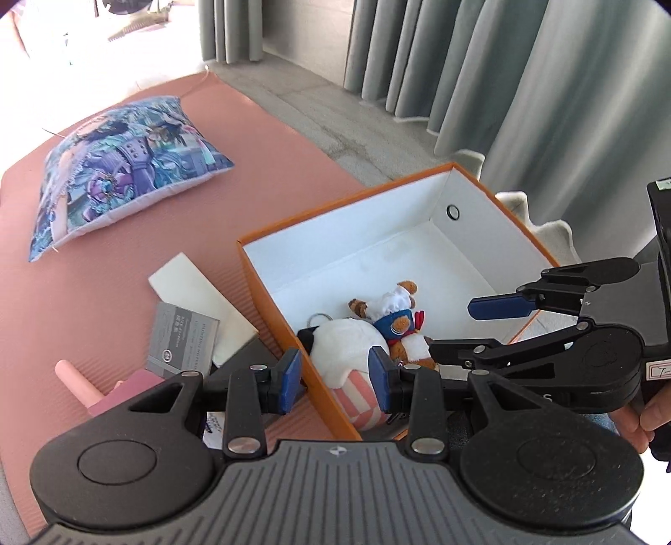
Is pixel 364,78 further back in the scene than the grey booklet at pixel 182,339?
Yes.
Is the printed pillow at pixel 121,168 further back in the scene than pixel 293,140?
No.
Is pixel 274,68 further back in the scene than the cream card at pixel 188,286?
Yes.
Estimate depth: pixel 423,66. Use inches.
About 21.5 inches.
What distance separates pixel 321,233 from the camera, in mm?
About 340 millimetres.
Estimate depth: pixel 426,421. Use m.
About 0.068 metres.
